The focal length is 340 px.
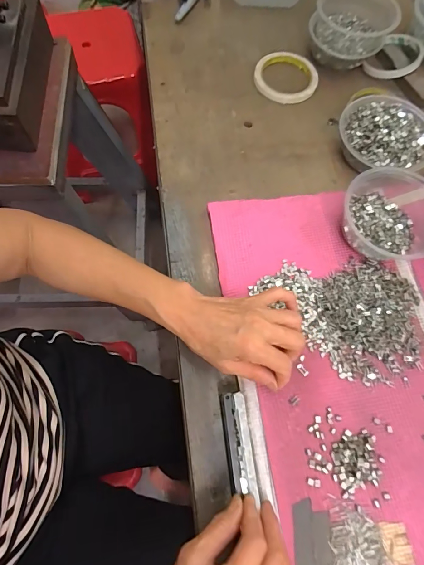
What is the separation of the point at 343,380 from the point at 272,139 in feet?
1.09

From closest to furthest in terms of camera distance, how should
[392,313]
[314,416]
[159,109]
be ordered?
[314,416] < [392,313] < [159,109]

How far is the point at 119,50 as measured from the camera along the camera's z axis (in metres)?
0.86

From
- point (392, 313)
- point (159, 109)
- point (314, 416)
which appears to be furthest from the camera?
point (159, 109)

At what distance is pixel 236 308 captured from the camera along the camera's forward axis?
0.36 metres

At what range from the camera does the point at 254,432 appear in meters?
0.37

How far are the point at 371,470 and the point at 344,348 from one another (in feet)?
0.39

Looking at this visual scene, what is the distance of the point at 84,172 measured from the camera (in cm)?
105.3

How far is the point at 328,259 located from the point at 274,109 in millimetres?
246

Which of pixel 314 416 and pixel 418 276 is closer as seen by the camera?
pixel 314 416

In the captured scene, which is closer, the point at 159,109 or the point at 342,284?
the point at 342,284

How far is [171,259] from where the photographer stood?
43.2 cm

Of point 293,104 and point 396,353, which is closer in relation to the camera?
point 396,353

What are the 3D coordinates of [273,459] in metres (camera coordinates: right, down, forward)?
(0.061, 0.178, 0.369)

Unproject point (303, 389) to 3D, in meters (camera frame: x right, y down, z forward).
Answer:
(0.097, 0.114, 0.390)

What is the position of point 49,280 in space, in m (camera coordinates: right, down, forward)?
(-0.182, -0.002, 0.369)

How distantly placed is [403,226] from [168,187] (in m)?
0.30

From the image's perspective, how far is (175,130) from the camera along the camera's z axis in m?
0.49

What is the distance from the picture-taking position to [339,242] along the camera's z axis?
0.45 m

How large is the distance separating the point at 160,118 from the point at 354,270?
0.34m

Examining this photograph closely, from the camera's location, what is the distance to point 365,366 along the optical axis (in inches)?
15.93

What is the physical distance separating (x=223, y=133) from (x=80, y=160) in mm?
674

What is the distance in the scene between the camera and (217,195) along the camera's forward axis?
467 mm
